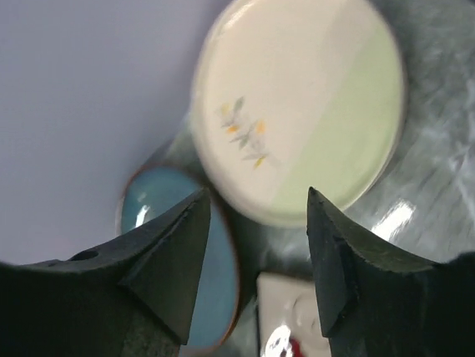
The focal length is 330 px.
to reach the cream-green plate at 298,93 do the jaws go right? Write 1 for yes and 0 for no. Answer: 1
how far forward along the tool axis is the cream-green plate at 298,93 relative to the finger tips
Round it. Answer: Roughly 14 cm.
